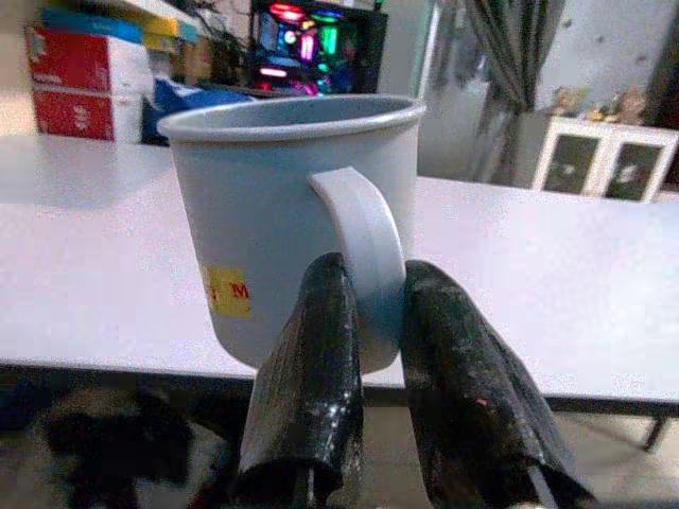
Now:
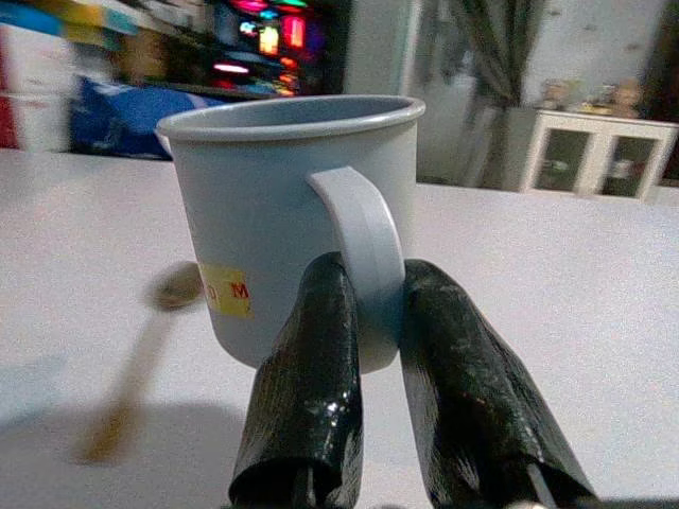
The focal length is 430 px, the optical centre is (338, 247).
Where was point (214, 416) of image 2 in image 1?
hidden
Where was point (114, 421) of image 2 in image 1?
hidden
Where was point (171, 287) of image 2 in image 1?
hidden
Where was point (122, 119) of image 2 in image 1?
hidden
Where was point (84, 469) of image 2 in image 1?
hidden
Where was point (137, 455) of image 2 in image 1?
hidden
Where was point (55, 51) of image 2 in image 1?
[137, 57]
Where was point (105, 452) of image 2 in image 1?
hidden
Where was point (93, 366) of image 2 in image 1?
hidden
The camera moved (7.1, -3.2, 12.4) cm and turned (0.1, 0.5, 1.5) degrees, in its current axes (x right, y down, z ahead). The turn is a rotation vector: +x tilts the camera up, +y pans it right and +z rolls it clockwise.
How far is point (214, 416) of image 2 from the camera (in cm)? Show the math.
Match in image 1: hidden, so can't triangulate
Depth by eye: about 18.5 cm
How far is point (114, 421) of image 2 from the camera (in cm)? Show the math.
Match in image 1: hidden, so can't triangulate
Depth by eye: about 17.7 cm
